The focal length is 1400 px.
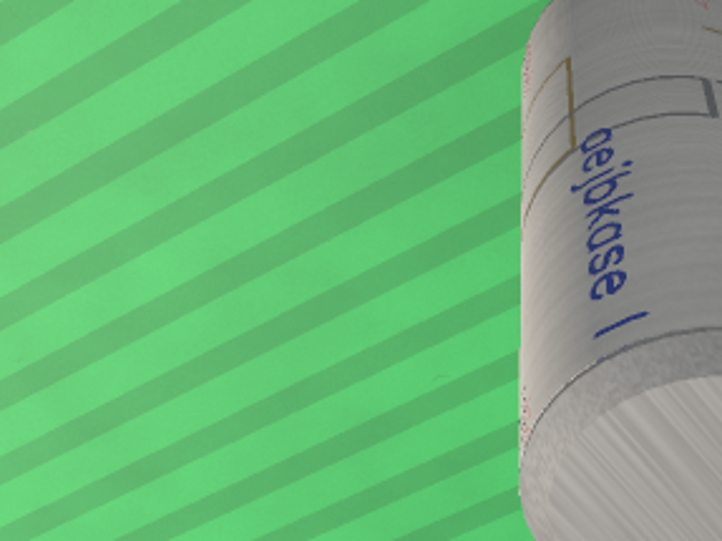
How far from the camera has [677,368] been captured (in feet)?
0.57

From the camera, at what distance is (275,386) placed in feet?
1.17

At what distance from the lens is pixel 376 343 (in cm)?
34.5

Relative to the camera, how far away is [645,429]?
17.9 cm

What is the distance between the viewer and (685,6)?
256 millimetres

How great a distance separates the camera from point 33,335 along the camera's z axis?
354 millimetres

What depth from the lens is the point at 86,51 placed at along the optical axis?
0.31 meters

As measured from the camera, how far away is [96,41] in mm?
306
